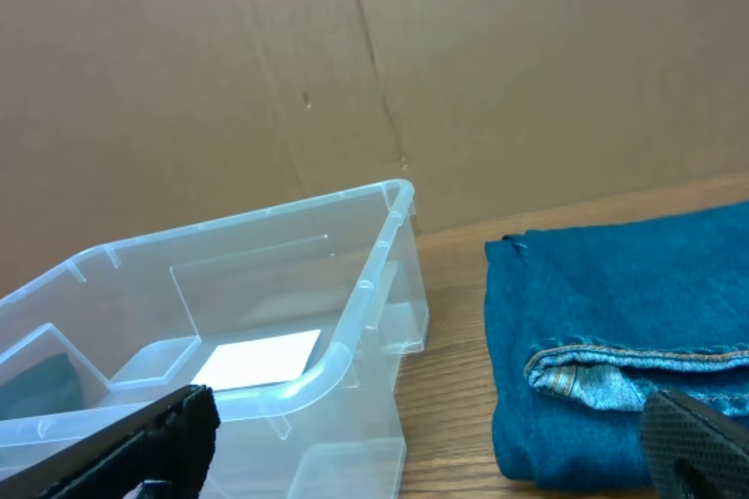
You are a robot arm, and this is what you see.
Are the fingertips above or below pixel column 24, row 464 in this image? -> above
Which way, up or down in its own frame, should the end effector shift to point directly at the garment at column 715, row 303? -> down
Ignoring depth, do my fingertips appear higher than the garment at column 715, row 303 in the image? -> no
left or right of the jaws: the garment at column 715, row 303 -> right
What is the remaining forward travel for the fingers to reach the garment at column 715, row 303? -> roughly 18.5 centimetres
